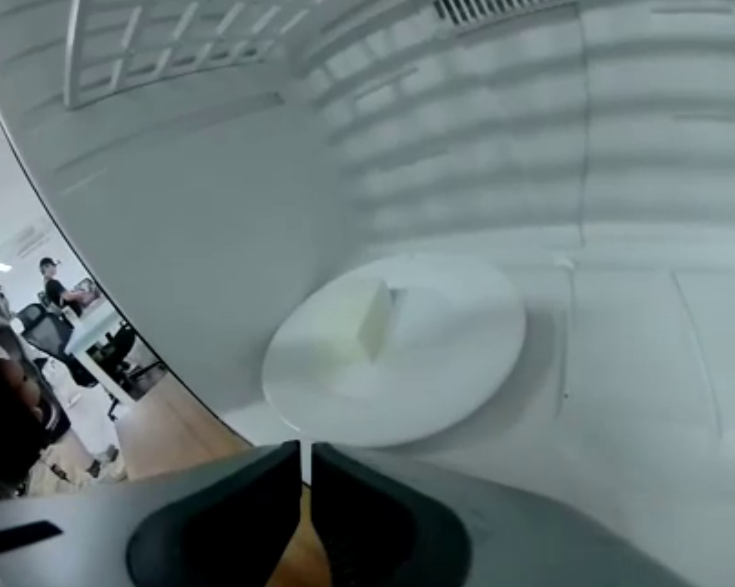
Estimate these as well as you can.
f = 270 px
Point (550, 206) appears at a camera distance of 174mm.
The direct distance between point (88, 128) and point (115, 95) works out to 27mm.
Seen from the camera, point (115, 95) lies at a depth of 99mm.
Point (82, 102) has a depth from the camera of 85mm.
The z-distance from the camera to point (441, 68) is 156mm.
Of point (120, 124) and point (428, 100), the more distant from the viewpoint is point (428, 100).
